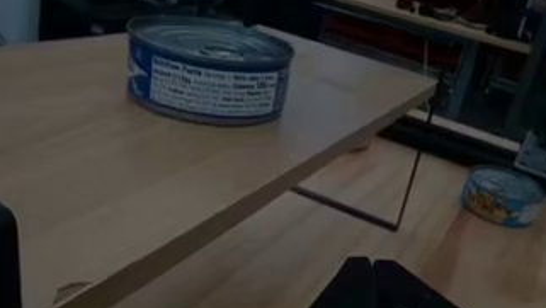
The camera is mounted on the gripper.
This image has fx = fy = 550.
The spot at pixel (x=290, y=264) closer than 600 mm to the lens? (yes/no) Yes.
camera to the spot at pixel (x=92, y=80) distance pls The depth is 302 mm.
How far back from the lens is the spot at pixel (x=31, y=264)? That's 154 mm.
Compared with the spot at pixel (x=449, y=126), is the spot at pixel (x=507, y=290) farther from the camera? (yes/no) No.
